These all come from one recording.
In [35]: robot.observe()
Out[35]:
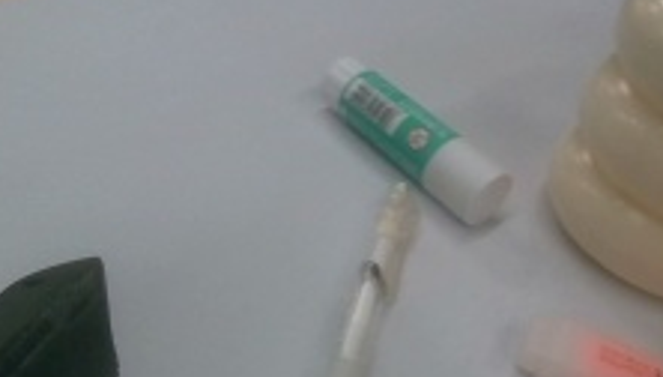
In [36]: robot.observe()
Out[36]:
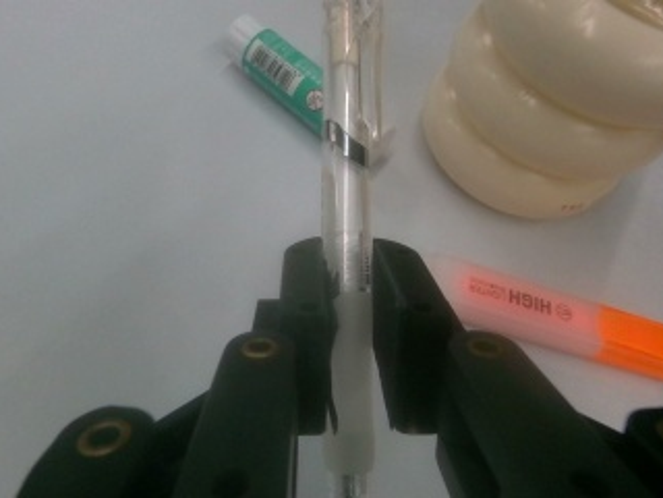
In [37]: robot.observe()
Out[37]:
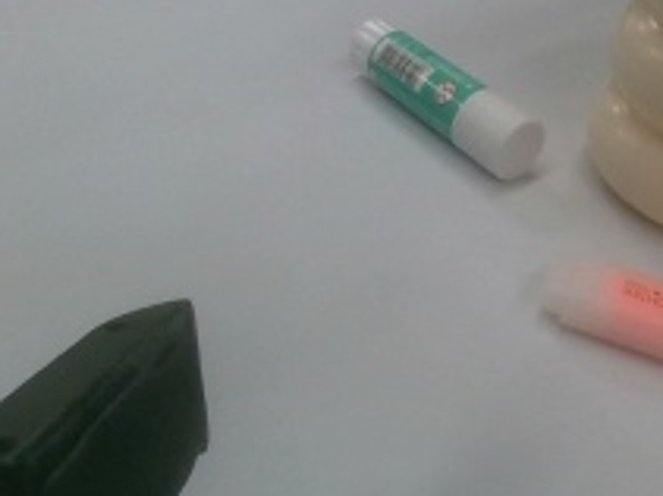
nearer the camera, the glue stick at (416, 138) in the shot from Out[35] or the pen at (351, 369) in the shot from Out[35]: pen
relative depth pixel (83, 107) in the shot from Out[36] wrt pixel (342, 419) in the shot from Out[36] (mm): 121
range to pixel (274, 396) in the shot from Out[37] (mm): 181
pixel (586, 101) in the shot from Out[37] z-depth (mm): 302
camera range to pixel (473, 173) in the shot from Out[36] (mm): 209
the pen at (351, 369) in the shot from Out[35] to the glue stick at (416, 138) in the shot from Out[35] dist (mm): 106
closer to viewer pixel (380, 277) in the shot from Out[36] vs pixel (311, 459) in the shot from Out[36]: pixel (380, 277) in the shot from Out[36]
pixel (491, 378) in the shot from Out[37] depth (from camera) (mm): 184
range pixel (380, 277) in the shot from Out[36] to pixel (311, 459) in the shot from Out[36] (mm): 101
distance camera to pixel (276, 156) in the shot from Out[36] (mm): 216
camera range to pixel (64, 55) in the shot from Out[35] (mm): 310
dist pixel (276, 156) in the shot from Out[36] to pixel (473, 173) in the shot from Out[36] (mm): 92
